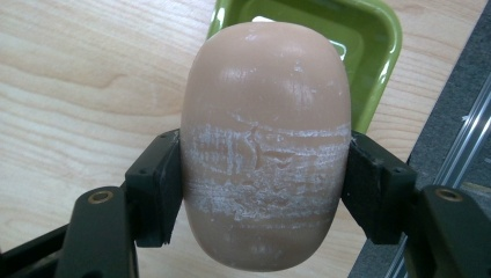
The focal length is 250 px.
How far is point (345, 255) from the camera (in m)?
0.189
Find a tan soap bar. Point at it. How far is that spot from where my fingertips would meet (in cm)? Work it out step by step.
Where the fingertips would meet: pixel (264, 153), depth ≈ 11.2 cm
Tan soap bar: pixel (266, 145), depth ≈ 7.3 cm
Forward = object depth - fingertip depth = 7.3 - 11.2 = -3.9 cm
Right of the fingertips ≈ -0.3 cm
Down from the fingertips ≈ -0.5 cm
Total distance = √(forward² + right² + down²) = √((-3.9)² + (-0.3)² + (-0.5)²) = 3.9 cm
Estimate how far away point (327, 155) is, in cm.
7.8
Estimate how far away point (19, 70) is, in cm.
16.0
